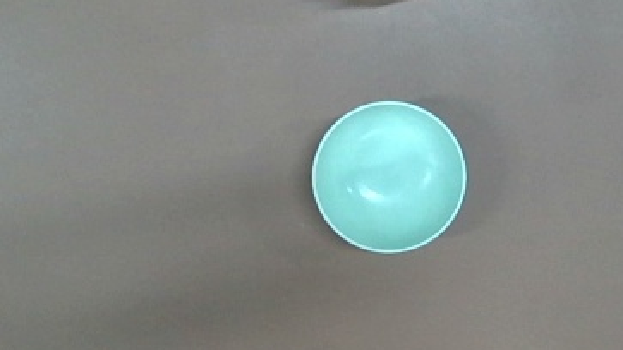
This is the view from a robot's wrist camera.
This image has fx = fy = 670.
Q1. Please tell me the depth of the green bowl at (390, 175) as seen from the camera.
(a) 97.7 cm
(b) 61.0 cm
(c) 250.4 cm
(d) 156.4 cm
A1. (b) 61.0 cm

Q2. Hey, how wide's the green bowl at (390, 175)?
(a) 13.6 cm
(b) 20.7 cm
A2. (a) 13.6 cm

